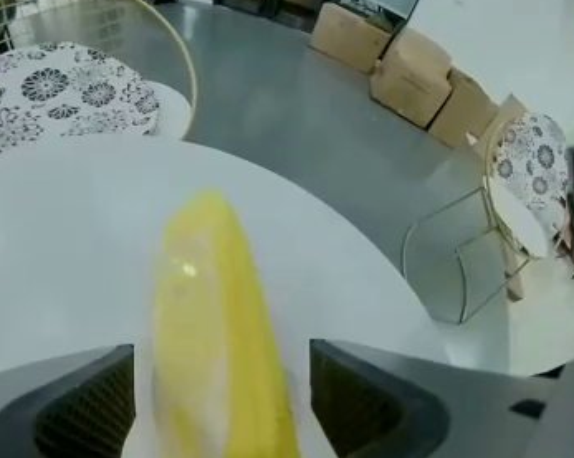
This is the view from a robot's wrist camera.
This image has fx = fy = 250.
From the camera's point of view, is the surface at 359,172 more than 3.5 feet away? yes
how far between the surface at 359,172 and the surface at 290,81 3.5 feet
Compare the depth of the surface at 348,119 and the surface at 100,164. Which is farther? the surface at 348,119
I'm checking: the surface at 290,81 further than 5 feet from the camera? yes
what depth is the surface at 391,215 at 5.3 feet
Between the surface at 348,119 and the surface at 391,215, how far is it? 3.0 feet
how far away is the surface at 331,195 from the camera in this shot 4.9 feet
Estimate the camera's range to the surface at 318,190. 4.9 feet
